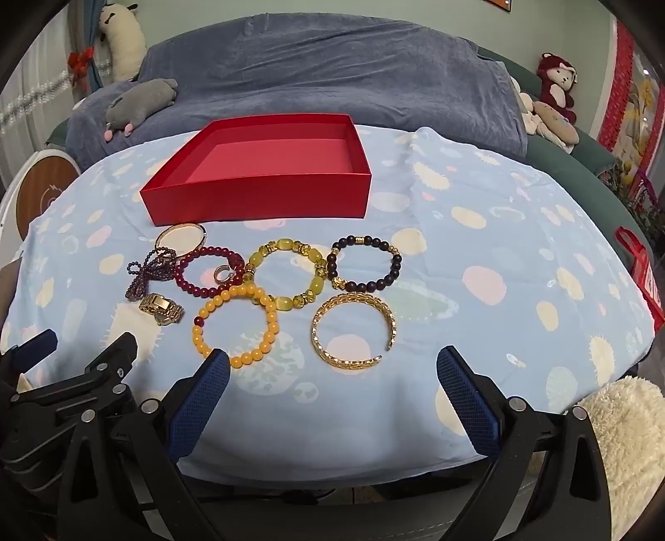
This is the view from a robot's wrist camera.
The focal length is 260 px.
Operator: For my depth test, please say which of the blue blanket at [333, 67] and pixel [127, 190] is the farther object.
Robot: I think the blue blanket at [333, 67].
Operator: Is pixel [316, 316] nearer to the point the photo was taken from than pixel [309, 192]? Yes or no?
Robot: yes
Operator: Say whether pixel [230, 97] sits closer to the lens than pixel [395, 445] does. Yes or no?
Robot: no
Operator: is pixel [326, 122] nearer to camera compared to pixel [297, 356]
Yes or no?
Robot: no
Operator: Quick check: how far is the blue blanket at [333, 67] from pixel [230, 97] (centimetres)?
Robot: Somewhere around 50.7 cm.
